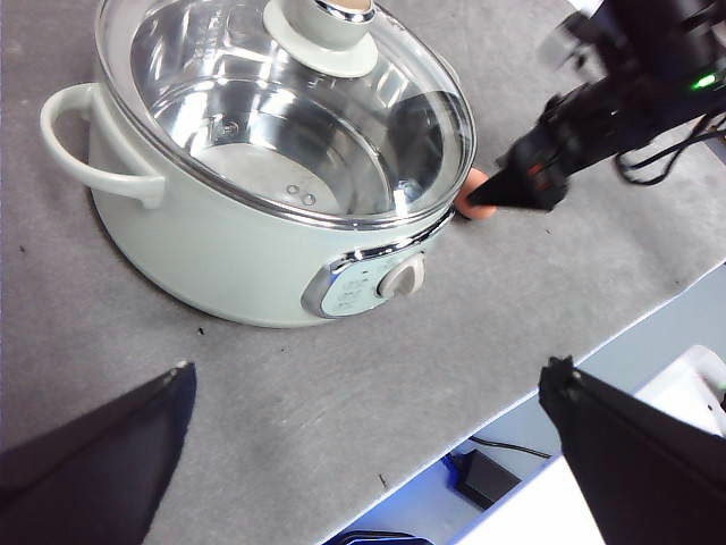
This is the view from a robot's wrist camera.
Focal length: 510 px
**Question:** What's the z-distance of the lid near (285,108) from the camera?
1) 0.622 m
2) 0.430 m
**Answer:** 2

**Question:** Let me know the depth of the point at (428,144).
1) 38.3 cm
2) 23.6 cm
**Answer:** 1

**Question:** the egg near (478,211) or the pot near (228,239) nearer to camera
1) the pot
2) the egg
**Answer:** 1

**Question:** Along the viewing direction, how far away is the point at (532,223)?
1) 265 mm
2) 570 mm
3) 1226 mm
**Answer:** 2

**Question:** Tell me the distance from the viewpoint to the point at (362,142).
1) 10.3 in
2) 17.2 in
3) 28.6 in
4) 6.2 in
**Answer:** 2

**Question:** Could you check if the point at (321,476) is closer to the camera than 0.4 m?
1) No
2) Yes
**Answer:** 2

